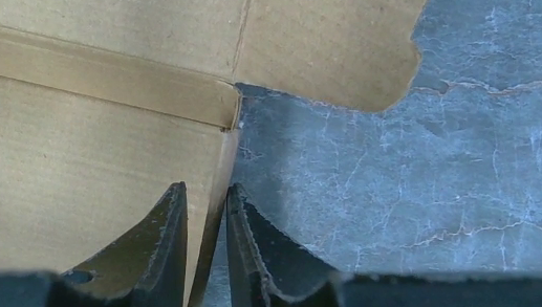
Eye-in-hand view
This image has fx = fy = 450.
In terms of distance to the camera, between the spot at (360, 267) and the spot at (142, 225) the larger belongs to the spot at (360, 267).
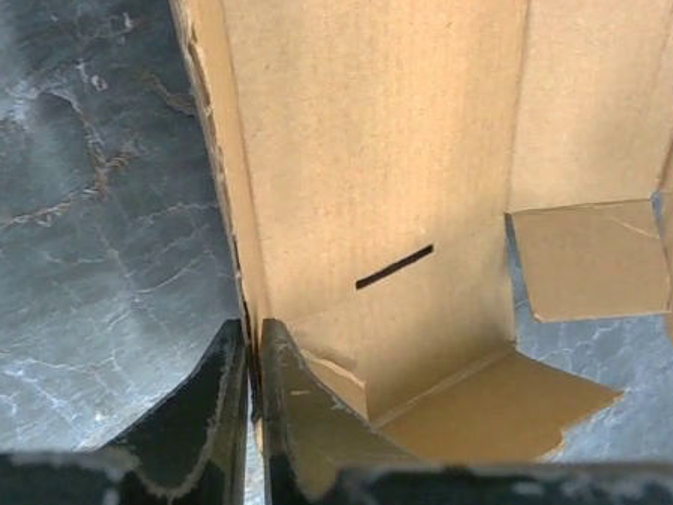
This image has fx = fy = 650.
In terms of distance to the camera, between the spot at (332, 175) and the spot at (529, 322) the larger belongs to the spot at (529, 322).
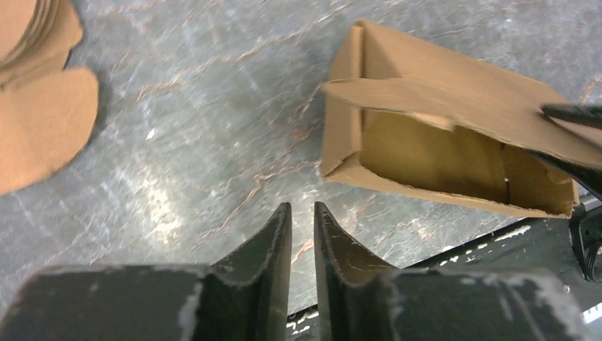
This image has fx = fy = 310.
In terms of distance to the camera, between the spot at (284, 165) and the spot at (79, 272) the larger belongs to the spot at (284, 165).
